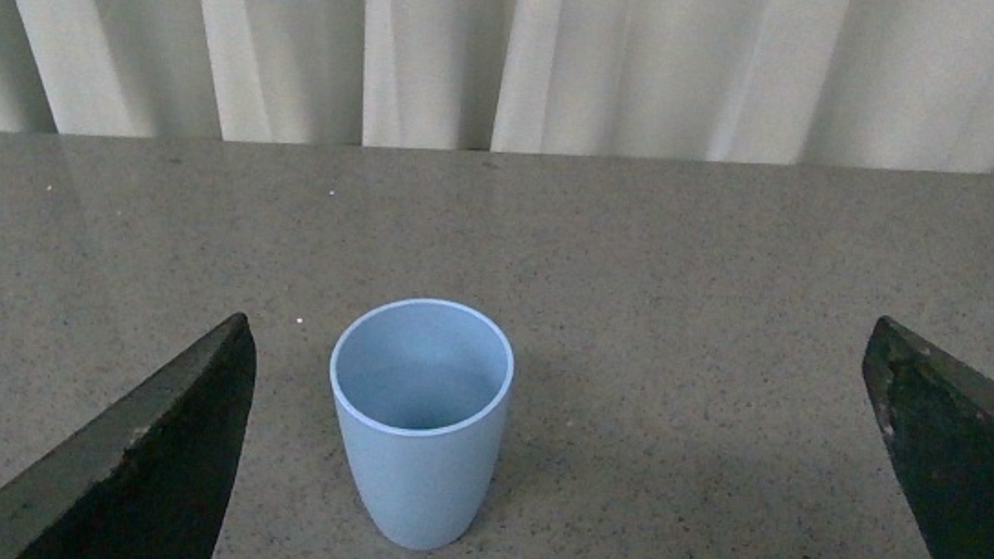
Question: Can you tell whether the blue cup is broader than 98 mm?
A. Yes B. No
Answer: B. No

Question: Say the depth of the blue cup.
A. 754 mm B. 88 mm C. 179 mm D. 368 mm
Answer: D. 368 mm

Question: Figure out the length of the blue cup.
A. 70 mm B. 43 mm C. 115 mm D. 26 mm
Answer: C. 115 mm

